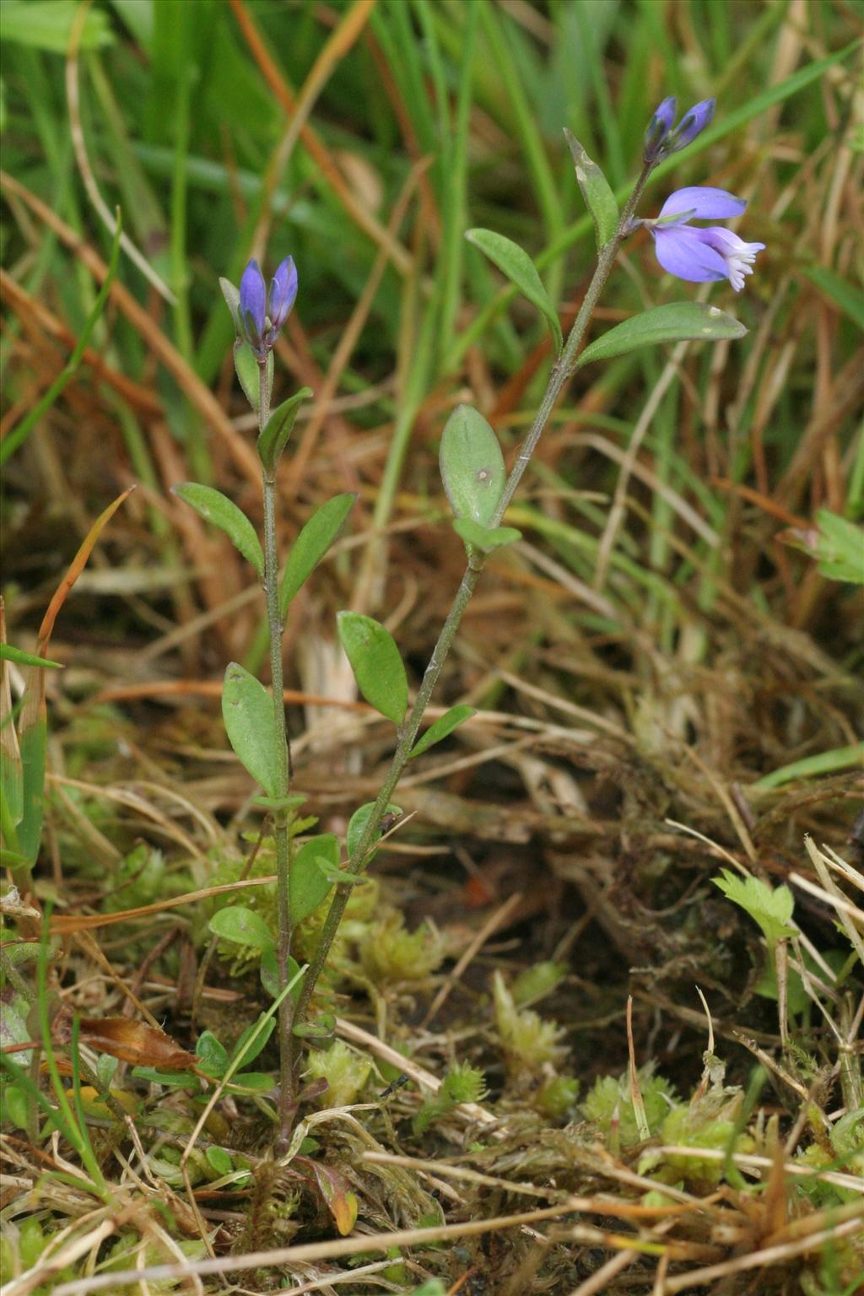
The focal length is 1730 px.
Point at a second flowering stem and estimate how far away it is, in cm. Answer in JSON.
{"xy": [283, 769], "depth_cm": 13.6}
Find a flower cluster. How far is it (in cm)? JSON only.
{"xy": [693, 203], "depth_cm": 12.9}
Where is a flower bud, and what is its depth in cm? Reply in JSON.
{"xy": [253, 307], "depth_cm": 12.6}
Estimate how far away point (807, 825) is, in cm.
16.8
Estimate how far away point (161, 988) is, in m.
0.160
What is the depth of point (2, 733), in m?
0.143
